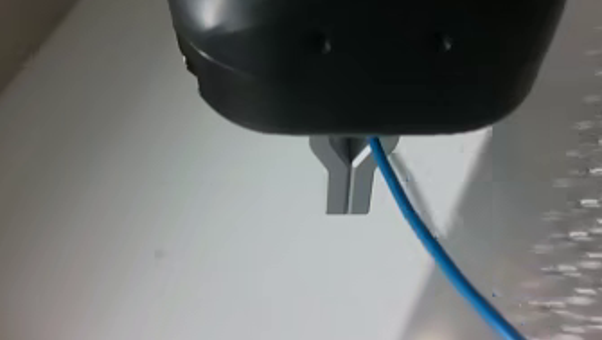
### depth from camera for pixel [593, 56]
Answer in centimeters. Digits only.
33.3

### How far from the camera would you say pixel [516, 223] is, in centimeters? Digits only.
29.0

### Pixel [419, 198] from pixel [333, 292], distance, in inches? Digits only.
3.0

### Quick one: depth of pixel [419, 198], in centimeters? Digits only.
32.4

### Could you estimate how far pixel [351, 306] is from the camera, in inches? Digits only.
11.9

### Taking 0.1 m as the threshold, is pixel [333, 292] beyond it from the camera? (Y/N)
Y

